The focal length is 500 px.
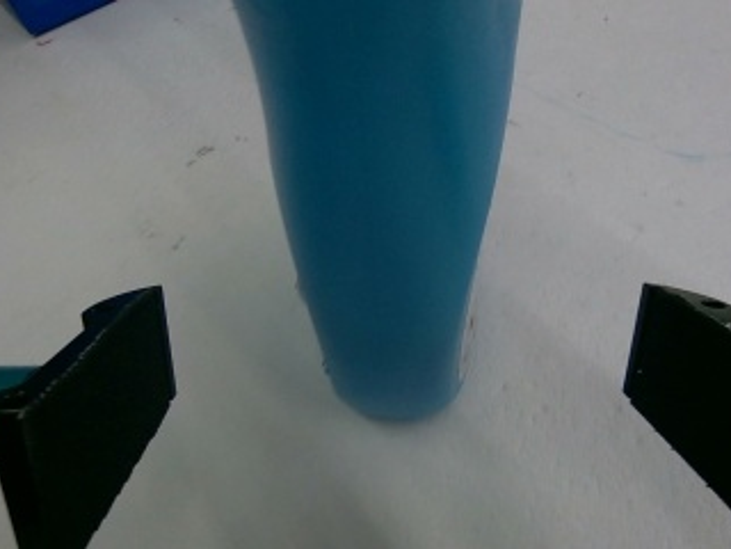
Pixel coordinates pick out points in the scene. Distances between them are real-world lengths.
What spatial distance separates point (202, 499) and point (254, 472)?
0.059ft

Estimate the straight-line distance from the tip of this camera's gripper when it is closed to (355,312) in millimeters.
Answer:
8

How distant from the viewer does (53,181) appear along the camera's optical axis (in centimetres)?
24.6

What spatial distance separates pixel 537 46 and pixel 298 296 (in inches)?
7.64

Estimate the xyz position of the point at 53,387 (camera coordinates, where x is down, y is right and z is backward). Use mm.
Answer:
(15, -41, -63)

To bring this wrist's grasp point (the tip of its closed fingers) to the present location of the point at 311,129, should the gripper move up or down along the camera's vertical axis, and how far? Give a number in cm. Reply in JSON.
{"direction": "up", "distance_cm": 3.2}

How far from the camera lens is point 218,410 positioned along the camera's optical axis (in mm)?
169

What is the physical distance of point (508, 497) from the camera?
14.6 cm

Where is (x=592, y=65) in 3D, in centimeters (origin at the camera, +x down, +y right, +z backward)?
(-10.7, 11.6, -25.8)

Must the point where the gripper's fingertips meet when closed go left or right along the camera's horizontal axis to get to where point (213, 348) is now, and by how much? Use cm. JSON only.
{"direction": "left", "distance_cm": 6.1}

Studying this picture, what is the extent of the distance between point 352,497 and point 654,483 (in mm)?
87

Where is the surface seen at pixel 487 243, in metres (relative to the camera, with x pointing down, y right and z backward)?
(-0.012, 0.048, -0.199)

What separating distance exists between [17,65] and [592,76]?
353 millimetres

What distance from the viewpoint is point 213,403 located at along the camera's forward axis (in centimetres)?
17.0

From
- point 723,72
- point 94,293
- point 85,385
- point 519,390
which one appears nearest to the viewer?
point 85,385

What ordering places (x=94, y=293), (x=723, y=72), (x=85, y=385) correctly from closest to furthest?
(x=85, y=385), (x=94, y=293), (x=723, y=72)

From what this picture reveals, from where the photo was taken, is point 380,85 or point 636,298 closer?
point 380,85

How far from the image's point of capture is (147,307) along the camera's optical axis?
3.51 inches

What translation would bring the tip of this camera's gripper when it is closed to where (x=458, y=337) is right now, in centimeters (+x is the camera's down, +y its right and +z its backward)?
(1.1, 2.2, -2.6)

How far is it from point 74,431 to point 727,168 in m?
0.247

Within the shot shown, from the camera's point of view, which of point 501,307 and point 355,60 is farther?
point 501,307

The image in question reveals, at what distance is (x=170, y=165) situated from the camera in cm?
24.4

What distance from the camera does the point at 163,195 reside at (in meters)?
0.233

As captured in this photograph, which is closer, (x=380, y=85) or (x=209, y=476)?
(x=380, y=85)

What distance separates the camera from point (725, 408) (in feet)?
0.252

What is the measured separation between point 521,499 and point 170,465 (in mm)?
110

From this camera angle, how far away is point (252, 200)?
0.737 ft
